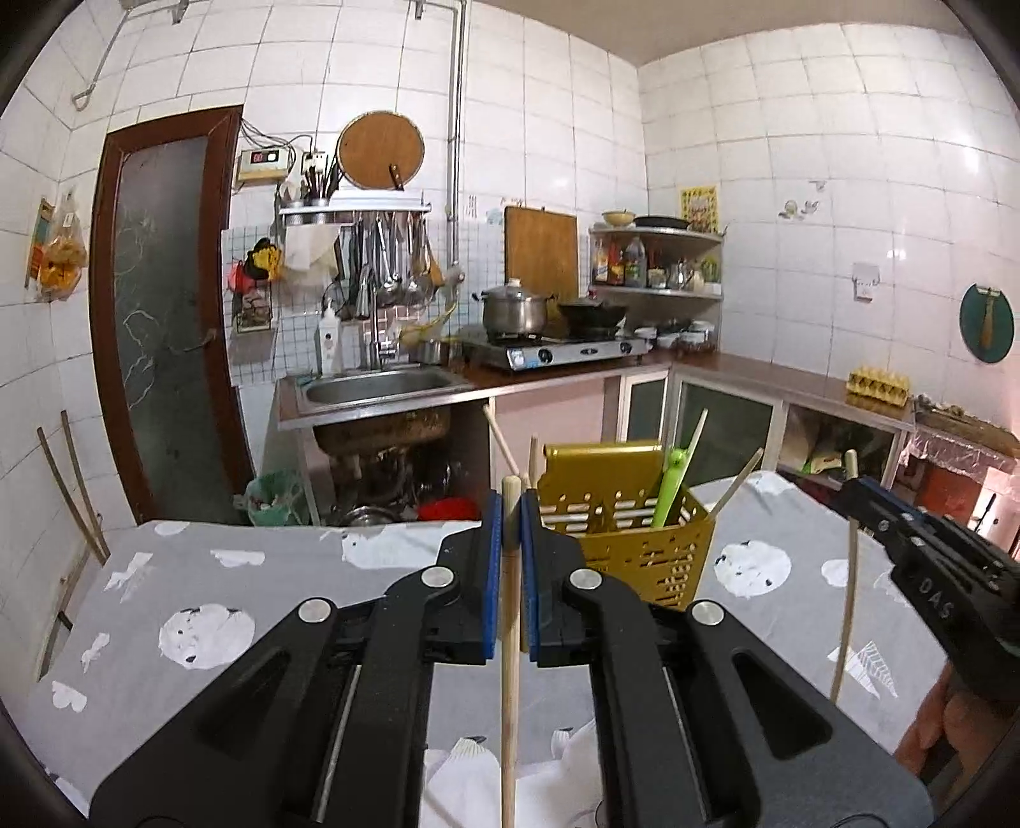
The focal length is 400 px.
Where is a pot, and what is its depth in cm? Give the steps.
Pixel: (516, 313)
Endpoints: (483, 307), (546, 307)
Apparent span = 546 - 483 = 63 px
True span ≈ 22.9 cm
Depth = focal length · true span / apparent span = 400 · 22.9 / 63 = 145.4 cm
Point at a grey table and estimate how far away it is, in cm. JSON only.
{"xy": [211, 585], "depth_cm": 31.1}
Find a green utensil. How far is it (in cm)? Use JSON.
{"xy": [672, 483], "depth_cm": 32.0}
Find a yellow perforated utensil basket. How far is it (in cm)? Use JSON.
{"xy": [628, 535], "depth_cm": 26.1}
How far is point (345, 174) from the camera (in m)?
1.227
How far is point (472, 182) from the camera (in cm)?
153.0
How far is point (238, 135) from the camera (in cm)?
95.0
